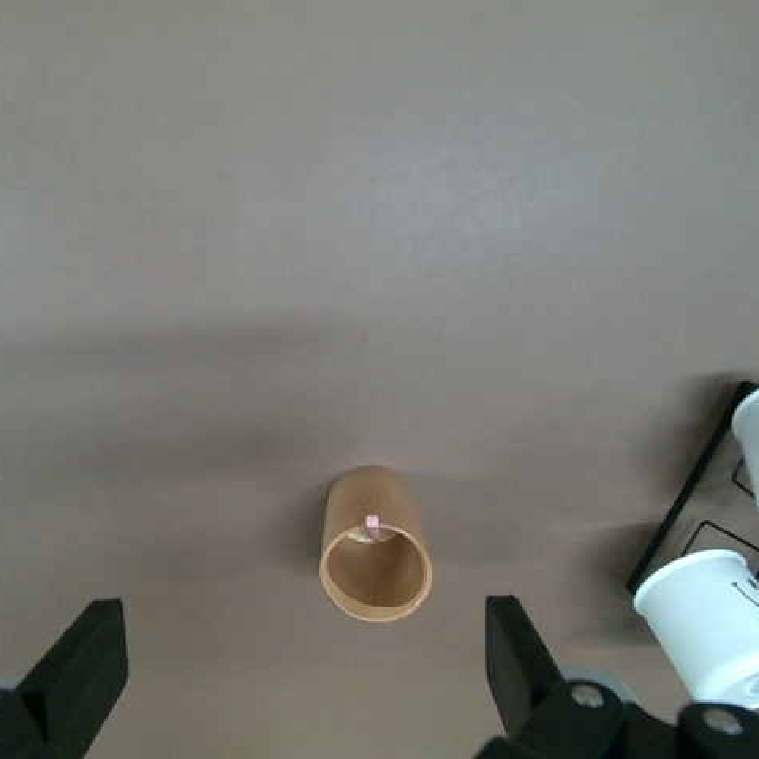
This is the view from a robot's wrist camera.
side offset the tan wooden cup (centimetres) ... right 3.5
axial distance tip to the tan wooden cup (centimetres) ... 33.8
